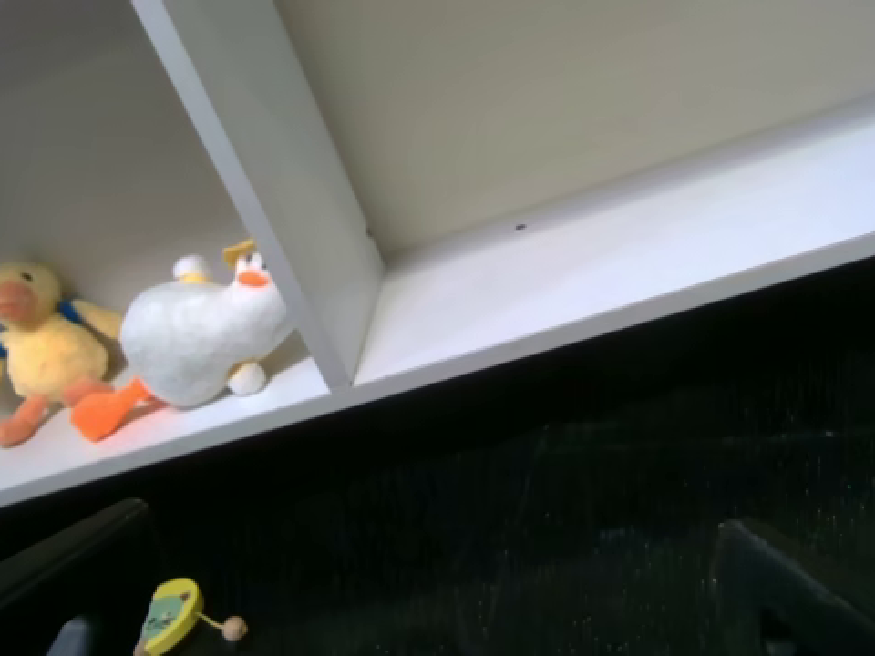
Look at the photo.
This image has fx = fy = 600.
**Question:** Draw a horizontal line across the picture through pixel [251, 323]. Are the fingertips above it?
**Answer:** no

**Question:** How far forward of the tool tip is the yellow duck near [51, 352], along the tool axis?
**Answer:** 28.9 cm

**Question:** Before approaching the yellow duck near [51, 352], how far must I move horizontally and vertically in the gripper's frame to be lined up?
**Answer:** 28.6 cm left / 14.0 cm down

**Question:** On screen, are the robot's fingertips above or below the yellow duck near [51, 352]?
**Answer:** below

